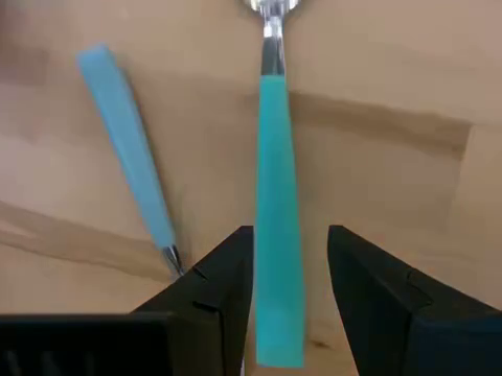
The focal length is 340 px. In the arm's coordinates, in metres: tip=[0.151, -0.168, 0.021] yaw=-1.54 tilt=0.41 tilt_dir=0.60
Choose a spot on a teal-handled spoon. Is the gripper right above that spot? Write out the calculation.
Teal-handled spoon: at (276, 198)
Spot straight below the gripper: (309, 232)
Error right in the image: about -0.012 m
Error up in the image: about 0.013 m
Image right, in the arm's axes = (cos(yaw), sin(yaw)) = (cos(-1.54), sin(-1.54)) = (0.031, -1.000)
Image up, in the arm's axes = (-sin(yaw), cos(yaw)) = (1.000, 0.031)
Move = error right * image right + error up * image up = -0.012 * (0.031, -1.000) + 0.013 * (1.000, 0.031) = (0.013, 0.012) m
Goal = tip + move = (0.151, -0.168) + (0.013, 0.012) = (0.164, -0.156) m
Length of the move = sqrt(0.013^2 + 0.012^2) = 0.018 m
Lined up (within 0.02 m)? 0.018 < 0.02, so yes
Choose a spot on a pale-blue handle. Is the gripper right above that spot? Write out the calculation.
Pale-blue handle: at (132, 166)
Spot straight below the gripper: (309, 232)
Error right in the image: about -0.074 m
Error up in the image: about 0.026 m
Image right, in the arm's axes = (cos(yaw), sin(yaw)) = (cos(-1.54), sin(-1.54)) = (0.031, -1.000)
Image up, in the arm's axes = (-sin(yaw), cos(yaw)) = (1.000, 0.031)
Move = error right * image right + error up * image up = -0.074 * (0.031, -1.000) + 0.026 * (1.000, 0.031) = (0.024, 0.075) m
Goal = tip + move = (0.151, -0.168) + (0.024, 0.075) = (0.175, -0.093) m
Length of the move = sqrt(0.024^2 + 0.075^2) = 0.079 m
Lined up (within 0.02 m)? 0.079 >= 0.02, so no
